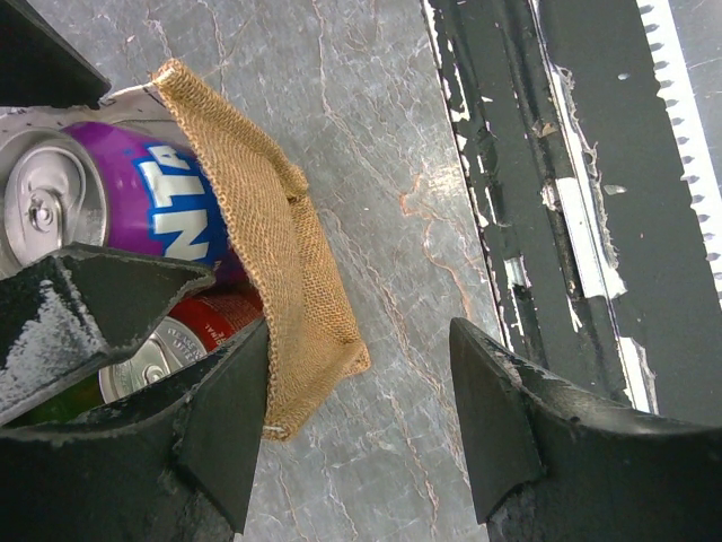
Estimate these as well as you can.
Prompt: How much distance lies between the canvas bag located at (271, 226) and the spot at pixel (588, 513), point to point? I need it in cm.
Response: 13.1 centimeters.

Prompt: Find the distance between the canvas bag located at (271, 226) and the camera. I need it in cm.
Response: 16.2 centimeters.

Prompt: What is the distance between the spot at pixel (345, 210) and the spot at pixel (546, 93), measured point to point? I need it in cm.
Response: 13.8 centimeters.

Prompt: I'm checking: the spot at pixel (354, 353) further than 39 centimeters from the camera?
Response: No.

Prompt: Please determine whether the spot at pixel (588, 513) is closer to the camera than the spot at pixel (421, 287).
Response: Yes.

